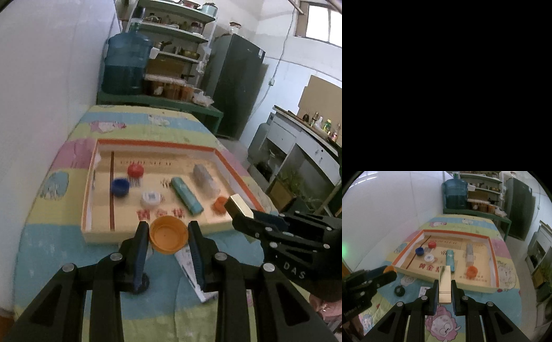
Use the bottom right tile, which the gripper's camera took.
Tell me how far into the scene the black cap near (399, 290) sits, measured from the camera.
A. 9.8 in
B. 3.4 in
C. 4.9 in
D. 6.9 in

D. 6.9 in

depth from camera for the gold bar near (444, 282)
A. 0.7 in
B. 4.5 in
C. 1.3 in
D. 2.4 in

B. 4.5 in

Give the depth of the teal lighter near (450, 257) relative to the camera.
A. 15.7 in
B. 9.4 in

B. 9.4 in

At what distance from the camera does the surface at (416, 303) appear?
A. 0.7 in
B. 2.7 in
C. 5.4 in
D. 1.3 in

B. 2.7 in

Please tell me the depth of the surface at (437, 316) as seen from the camera.
A. 5.7 in
B. 10.3 in
C. 18.8 in
D. 34.3 in

A. 5.7 in

What depth would a depth sensor at the camera report for the surface at (484, 223)?
A. 33.5 in
B. 19.3 in

B. 19.3 in

